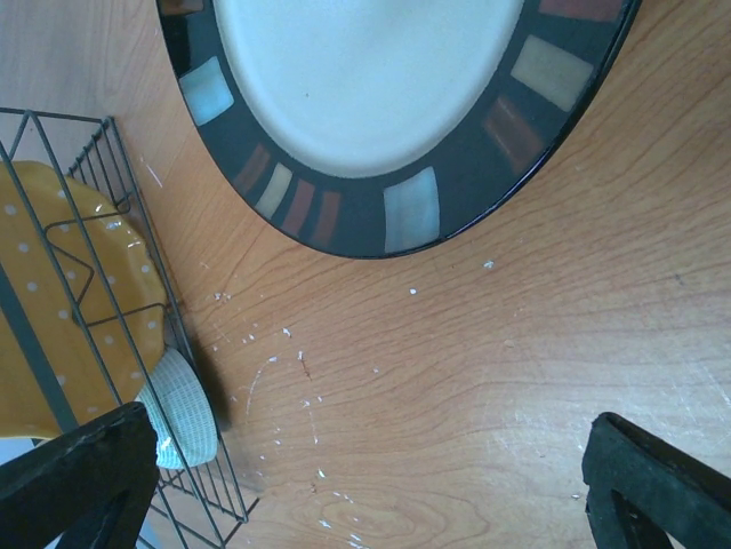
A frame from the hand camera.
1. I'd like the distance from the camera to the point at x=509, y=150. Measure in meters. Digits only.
0.133
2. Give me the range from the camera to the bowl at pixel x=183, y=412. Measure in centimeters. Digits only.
35.6
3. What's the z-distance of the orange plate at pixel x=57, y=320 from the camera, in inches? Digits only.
12.3
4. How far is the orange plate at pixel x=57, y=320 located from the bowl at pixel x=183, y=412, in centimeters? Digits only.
11.4
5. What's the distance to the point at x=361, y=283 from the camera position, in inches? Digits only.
9.1
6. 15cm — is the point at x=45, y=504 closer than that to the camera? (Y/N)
Y
